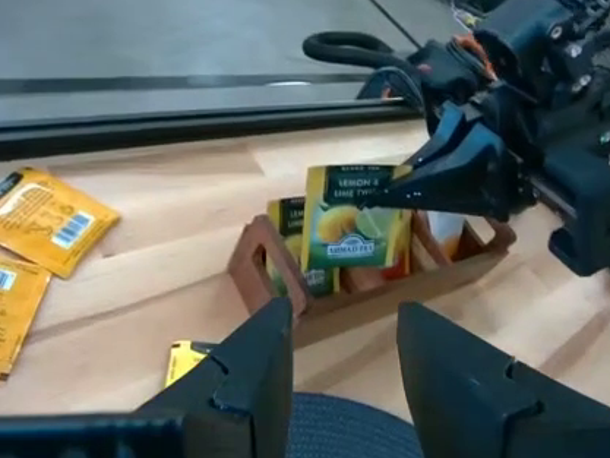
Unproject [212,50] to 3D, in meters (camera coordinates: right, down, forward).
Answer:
(-0.425, -0.820, 2.192)

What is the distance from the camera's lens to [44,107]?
5.097 ft

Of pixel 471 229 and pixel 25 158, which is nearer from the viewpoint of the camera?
pixel 25 158

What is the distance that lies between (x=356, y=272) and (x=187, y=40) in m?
2.099

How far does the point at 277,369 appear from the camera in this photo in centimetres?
7.7

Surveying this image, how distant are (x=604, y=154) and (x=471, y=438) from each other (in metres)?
0.276

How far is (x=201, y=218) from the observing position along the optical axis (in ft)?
1.212

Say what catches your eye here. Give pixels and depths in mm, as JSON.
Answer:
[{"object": "yellow-green sachet", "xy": [351, 221], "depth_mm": 309}]

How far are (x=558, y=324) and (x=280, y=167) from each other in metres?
0.319

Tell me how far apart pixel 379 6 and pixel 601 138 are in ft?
11.506

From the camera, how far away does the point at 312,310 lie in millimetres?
296

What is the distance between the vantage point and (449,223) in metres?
0.406

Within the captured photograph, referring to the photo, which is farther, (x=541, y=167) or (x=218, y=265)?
(x=218, y=265)

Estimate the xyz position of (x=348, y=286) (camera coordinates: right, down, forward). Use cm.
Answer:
(3.2, 4.2, 34.7)

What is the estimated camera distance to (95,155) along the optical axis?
368mm

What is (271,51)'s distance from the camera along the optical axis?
7.878 feet

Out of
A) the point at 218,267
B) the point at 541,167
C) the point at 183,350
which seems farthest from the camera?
the point at 218,267

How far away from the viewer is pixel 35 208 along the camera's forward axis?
31.1cm
